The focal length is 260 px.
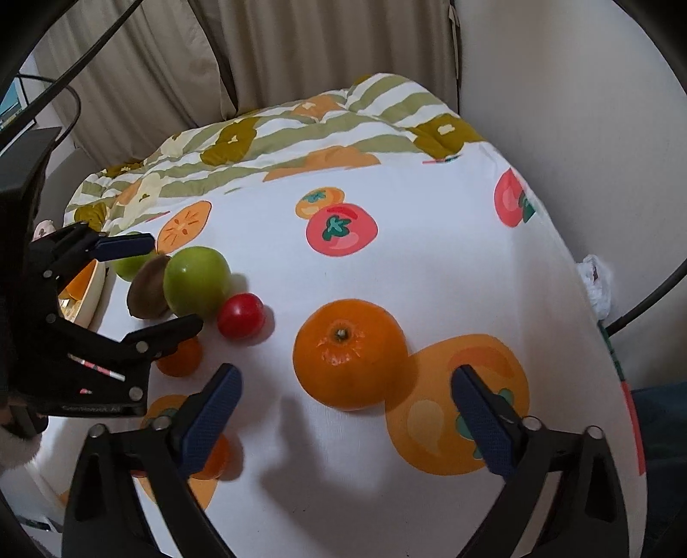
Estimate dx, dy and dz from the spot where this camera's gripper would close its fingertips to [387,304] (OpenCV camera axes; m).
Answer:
(0.028, -0.029, 0.046)

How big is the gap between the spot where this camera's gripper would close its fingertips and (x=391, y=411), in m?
0.041

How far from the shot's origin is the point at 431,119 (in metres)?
0.634

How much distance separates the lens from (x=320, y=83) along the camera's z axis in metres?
0.928

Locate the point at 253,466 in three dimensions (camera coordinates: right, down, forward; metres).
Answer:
(-0.055, 0.105, 0.129)

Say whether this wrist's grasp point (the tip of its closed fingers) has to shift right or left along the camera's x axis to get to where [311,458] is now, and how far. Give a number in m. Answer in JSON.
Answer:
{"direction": "left", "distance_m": 0.019}

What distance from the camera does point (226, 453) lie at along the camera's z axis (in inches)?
4.73

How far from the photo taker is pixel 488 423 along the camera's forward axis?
0.231 feet

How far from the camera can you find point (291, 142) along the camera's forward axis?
2.099 feet

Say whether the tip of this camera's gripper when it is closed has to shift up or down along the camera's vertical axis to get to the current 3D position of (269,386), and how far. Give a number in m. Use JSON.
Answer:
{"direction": "down", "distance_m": 0.023}

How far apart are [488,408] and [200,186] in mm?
853

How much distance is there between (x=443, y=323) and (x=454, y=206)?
0.117 metres

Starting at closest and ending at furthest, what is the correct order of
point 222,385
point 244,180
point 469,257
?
point 222,385
point 469,257
point 244,180

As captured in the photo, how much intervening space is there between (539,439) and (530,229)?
153 mm

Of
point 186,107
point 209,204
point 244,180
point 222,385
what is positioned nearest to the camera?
point 222,385

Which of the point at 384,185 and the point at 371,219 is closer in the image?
the point at 371,219

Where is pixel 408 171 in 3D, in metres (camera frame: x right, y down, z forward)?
(0.069, -0.129, 0.252)

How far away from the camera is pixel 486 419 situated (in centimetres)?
7.2

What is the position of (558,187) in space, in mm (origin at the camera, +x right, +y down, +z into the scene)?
(613, -304, 517)

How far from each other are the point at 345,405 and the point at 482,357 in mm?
91

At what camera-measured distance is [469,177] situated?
0.740 ft

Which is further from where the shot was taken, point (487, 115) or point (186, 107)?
point (186, 107)

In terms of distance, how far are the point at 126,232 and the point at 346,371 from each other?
44.1 cm

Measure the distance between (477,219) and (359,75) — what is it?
116.9cm

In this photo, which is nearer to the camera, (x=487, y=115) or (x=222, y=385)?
(x=222, y=385)

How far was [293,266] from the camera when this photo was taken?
0.205 m

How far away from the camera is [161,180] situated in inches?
29.24
